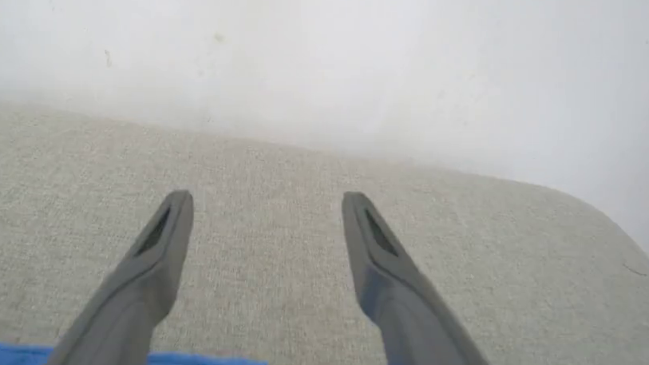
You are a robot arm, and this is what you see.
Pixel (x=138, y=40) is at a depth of 40.4cm.
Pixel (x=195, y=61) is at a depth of 42.7cm.
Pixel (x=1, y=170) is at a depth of 24.4cm.
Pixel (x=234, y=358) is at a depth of 20.0cm.
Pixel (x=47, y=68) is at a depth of 41.8cm.
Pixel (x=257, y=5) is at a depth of 39.0cm.
